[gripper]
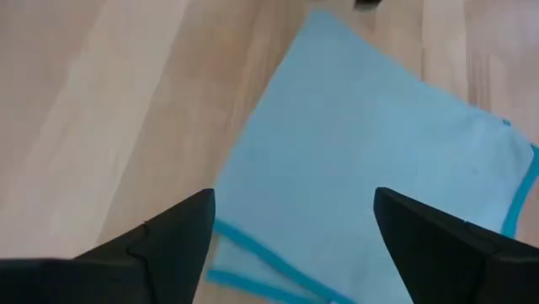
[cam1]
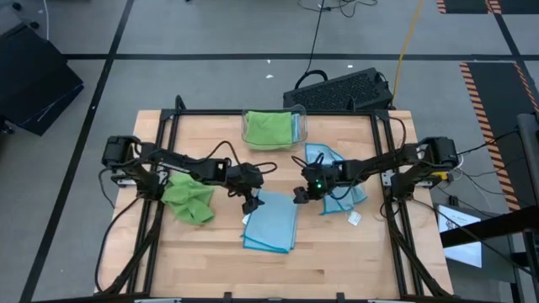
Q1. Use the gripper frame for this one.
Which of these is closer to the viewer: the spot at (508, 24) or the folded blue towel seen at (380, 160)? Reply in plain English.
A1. The folded blue towel seen at (380, 160) is closest.

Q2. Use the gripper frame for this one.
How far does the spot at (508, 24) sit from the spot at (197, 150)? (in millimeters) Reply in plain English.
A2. Just about 332 mm.

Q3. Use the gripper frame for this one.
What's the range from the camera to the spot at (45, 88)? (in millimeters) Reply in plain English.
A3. It's roughly 149 mm from the lens.

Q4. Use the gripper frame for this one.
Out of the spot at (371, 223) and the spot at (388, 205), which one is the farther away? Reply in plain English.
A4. That's the spot at (371, 223).

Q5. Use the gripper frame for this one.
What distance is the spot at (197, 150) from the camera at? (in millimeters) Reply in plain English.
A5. 162 mm from the camera.

